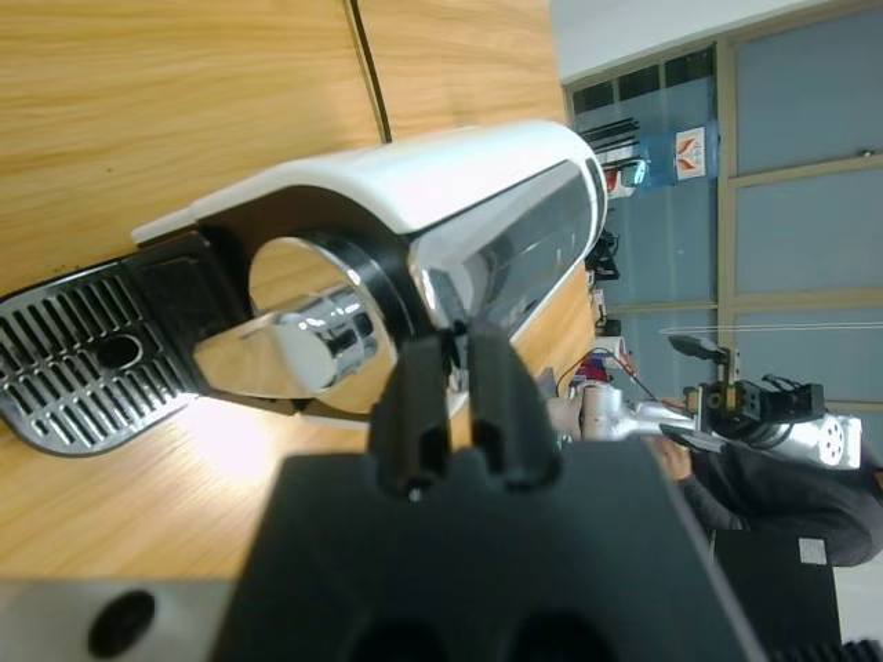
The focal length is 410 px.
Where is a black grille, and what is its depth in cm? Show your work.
Position in the image: (93, 373)
Endpoints: (31, 290), (125, 441)
Size in the image = √((125 − 31)² + (441 − 290)²) = 178 px
Real size ≈ 8.2 cm
Distance from the camera = focal length × real size / size in the image = 410 × 8.2 / 178 = 18.9 cm
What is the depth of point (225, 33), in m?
0.272
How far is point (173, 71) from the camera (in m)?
0.246
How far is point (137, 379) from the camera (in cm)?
21.5
